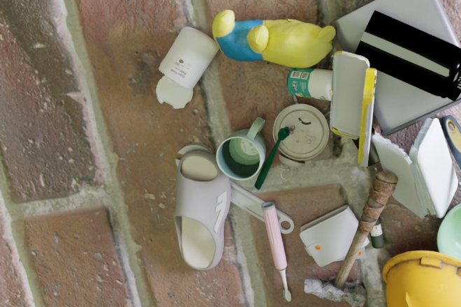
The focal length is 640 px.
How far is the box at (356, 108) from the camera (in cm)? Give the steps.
Edge pixels: (365, 58), (359, 165)
Physical size ≈ 18.1 cm
Size in pixels = √((365 − 359)² + (165 − 58)²) = 107 px
Depth = focal length × physical size ÷ size in pixels = 640 × 18.1 ÷ 107 = 108.3 cm
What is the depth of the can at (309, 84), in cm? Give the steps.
Edge pixels: (286, 80), (332, 85)
Physical size ≈ 8.3 cm
Size in pixels = √((332 − 286)² + (85 − 80)²) = 46 px
Depth = focal length × physical size ÷ size in pixels = 640 × 8.3 ÷ 46 = 115.5 cm
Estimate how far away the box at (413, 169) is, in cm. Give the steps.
Edge pixels: (373, 134), (442, 217)
Physical size ≈ 19.2 cm
Size in pixels = √((442 − 373)² + (217 − 134)²) = 108 px
Depth = focal length × physical size ÷ size in pixels = 640 × 19.2 ÷ 108 = 113.8 cm
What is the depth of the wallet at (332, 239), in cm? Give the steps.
Edge pixels: (305, 249), (358, 222)
Physical size ≈ 11.8 cm
Size in pixels = √((358 − 305)² + (249 − 222)²) = 59 px
Depth = focal length × physical size ÷ size in pixels = 640 × 11.8 ÷ 59 = 128.0 cm
